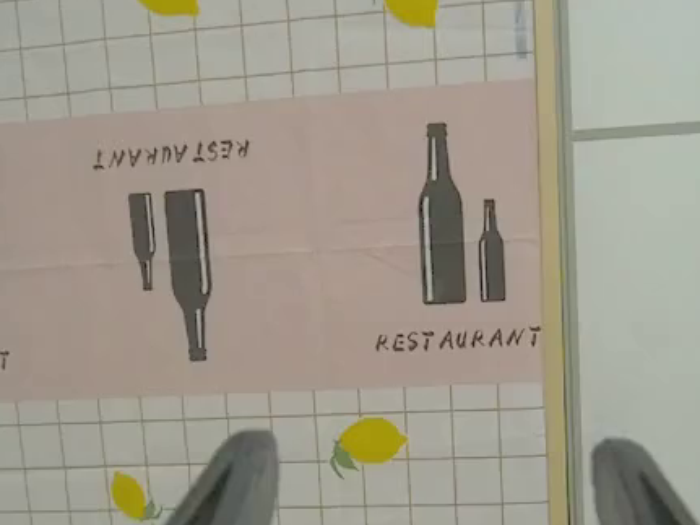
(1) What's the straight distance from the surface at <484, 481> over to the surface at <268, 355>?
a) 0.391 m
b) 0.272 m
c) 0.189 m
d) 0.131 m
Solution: b) 0.272 m
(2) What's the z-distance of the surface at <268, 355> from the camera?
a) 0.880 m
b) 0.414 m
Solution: a) 0.880 m
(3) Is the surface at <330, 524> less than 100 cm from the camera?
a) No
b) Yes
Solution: b) Yes
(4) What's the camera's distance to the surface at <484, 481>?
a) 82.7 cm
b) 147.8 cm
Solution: a) 82.7 cm
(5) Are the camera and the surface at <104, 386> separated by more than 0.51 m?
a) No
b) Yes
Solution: b) Yes
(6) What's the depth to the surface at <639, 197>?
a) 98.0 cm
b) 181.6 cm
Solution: a) 98.0 cm
